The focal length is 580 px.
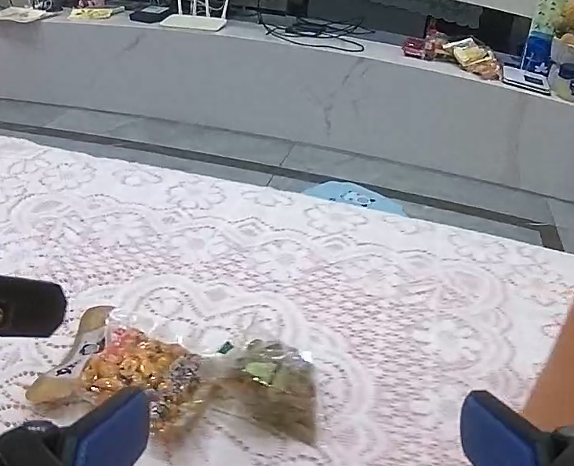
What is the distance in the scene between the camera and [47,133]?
1741 millimetres

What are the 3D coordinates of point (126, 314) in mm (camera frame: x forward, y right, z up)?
(407, -114, -57)

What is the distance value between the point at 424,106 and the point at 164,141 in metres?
0.777

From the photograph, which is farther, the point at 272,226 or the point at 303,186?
the point at 303,186

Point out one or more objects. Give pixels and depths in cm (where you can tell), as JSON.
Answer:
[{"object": "greenish packet", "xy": [277, 381], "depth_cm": 30.9}, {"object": "orange-and-clear packet", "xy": [136, 361]}]

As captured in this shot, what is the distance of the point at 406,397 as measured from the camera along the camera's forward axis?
0.361 metres

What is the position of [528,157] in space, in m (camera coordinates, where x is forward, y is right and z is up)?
(1.618, 0.705, 0.226)

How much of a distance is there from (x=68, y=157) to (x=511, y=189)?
140.2cm

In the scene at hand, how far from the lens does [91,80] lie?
185.1 cm

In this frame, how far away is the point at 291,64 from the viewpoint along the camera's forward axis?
65.86 inches

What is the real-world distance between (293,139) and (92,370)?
151.8 cm

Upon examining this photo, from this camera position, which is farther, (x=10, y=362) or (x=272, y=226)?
(x=272, y=226)

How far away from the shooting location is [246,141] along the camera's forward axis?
178.9 cm

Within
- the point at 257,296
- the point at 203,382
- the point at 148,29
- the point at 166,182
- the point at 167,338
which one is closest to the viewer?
the point at 203,382

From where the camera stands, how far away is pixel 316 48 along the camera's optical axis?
1.638m

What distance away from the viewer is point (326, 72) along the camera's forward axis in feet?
5.448

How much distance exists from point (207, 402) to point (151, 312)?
0.331 feet

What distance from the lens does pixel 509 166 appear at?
5.409 feet
